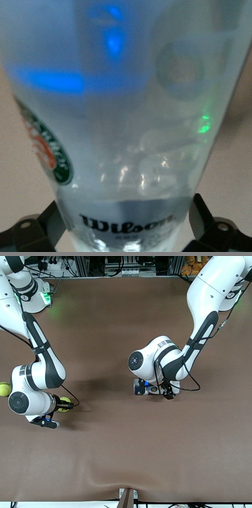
Operator: Robot, is the tube seen at (131,131) under 5.8 centimeters from your finger tips?
A) No
B) Yes
Robot: A)
